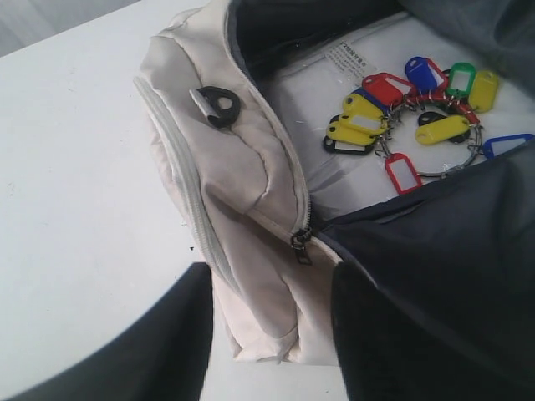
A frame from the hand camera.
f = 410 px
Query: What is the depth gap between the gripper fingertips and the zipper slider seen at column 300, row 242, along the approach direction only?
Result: 14.8 centimetres
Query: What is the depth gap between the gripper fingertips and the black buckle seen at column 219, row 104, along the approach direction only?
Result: 21.1 centimetres
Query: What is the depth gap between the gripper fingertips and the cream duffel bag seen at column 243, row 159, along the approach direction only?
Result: 15.7 centimetres
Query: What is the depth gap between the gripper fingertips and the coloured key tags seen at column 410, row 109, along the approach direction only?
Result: 30.6 centimetres
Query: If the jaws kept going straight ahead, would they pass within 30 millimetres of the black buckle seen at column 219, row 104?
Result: No
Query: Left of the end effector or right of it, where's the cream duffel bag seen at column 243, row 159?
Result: Left
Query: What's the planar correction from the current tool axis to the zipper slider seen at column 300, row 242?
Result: 2.1 centimetres right; 6.6 centimetres down
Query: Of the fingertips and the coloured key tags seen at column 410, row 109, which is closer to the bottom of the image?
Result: The fingertips
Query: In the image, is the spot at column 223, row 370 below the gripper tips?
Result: Yes
